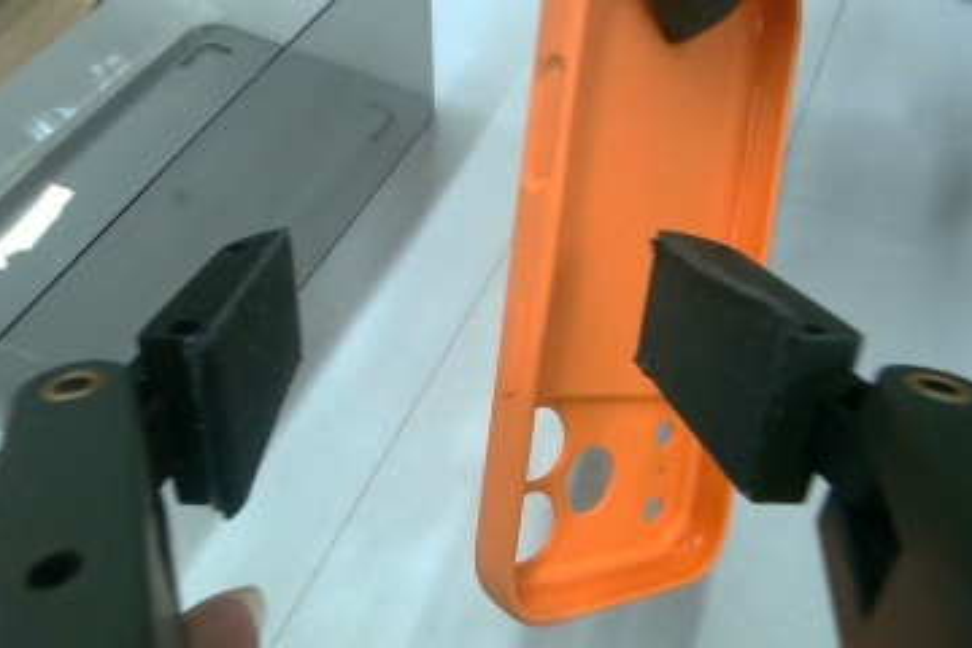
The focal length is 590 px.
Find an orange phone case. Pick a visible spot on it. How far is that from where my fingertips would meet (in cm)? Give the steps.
Where the fingertips would meet: at (457, 298), depth ~ 10.8 cm
Orange phone case: at (657, 133), depth ~ 13.8 cm
Ahead = object depth - fingertip depth = 13.8 - 10.8 = 3.0 cm
Right of the fingertips ~ 4.9 cm
Down from the fingertips ~ -4.0 cm
Straight-line distance = sqrt(ahead**2 + right**2 + down**2) = sqrt(3.0**2 + 4.9**2 + (-4.0)**2) = 7.0 cm
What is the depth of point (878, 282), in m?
0.24
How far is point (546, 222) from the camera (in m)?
0.11
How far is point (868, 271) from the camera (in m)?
0.24
